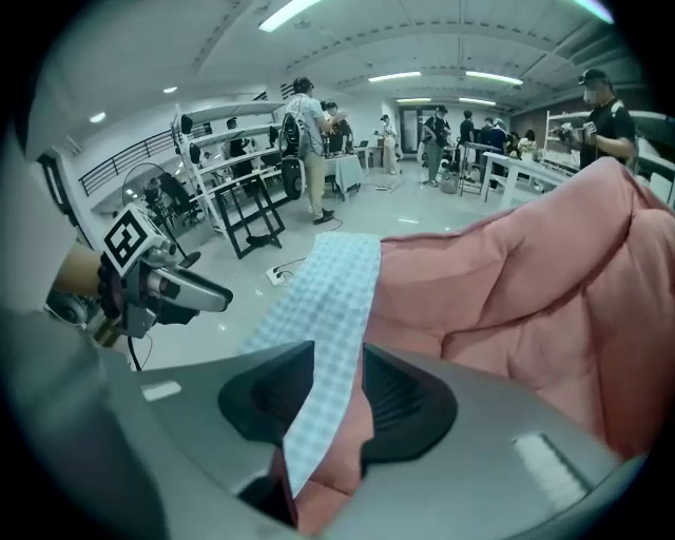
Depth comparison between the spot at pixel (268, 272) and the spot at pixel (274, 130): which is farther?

The spot at pixel (274, 130).

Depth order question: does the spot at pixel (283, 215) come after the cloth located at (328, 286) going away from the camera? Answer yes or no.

Yes.

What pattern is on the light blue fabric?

A checked pattern.

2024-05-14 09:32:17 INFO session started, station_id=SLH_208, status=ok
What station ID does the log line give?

The station ID is SLH_208.

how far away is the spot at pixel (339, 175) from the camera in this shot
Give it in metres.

2.18 m.

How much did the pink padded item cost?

Can't tell from the photo.

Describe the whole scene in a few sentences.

A wide fisheye view looks past dark gripper jaws at soft fabric items in a large, bright indoor room. Several people stand around tables and shelves in the background under long ceiling lights. Another gripper-like device is visible at the left.

